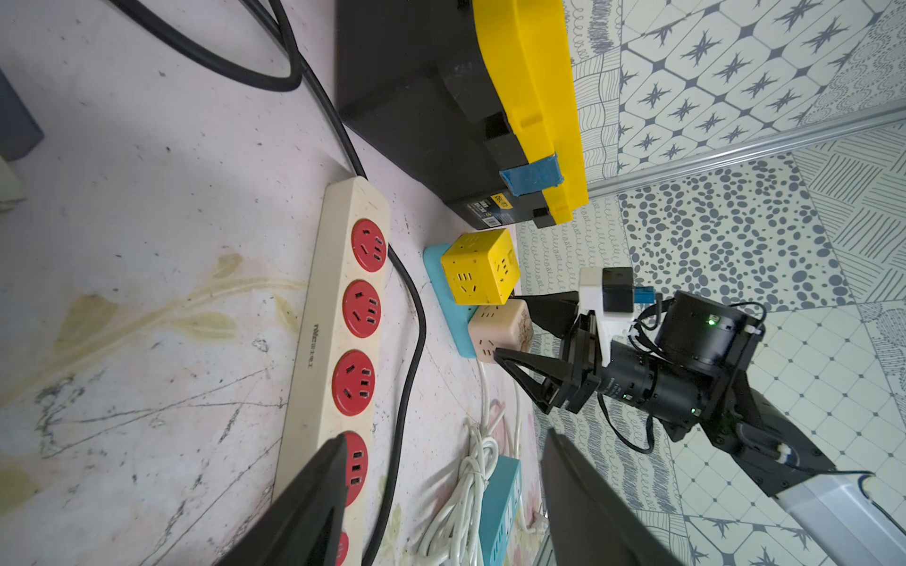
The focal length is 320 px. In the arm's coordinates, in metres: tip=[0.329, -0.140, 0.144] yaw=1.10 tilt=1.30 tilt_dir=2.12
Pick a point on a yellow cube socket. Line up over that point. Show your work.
Yellow cube socket: at (479, 262)
Going straight down, the gripper lands at: (206, 456)
Offset right in the image ~ 0.159 m
Offset up in the image ~ 0.159 m
Image right, in the arm's axes = (cos(yaw), sin(yaw)) = (cos(1.10), sin(1.10)) = (0.454, 0.891)
Image up, in the arm's axes = (-sin(yaw), cos(yaw)) = (-0.891, 0.454)
Move = offset right * image right + offset up * image up = 0.159 * (0.454, 0.891) + 0.159 * (-0.891, 0.454) = (-0.069, 0.214) m
New position = tip + move = (0.329, -0.140) + (-0.069, 0.214) = (0.260, 0.074) m
Distance to move = sqrt((-0.069)**2 + 0.214**2) = 0.225 m
Lined up before moving (within 0.02 m)? 0.225 >= 0.02, so no
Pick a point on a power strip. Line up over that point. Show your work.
Power strip: at (335, 374)
Going straight down, the gripper lands at: (206, 456)
Offset right in the image ~ 0.041 m
Offset up in the image ~ 0.040 m
Image right, in the arm's axes = (cos(yaw), sin(yaw)) = (cos(1.10), sin(1.10)) = (0.454, 0.891)
Image up, in the arm's axes = (-sin(yaw), cos(yaw)) = (-0.891, 0.454)
Move = offset right * image right + offset up * image up = 0.041 * (0.454, 0.891) + 0.040 * (-0.891, 0.454) = (-0.017, 0.055) m
New position = tip + move = (0.329, -0.140) + (-0.017, 0.055) = (0.312, -0.085) m
Distance to move = sqrt((-0.017)**2 + 0.055**2) = 0.058 m
Lined up before moving (within 0.02 m)? 0.058 >= 0.02, so no
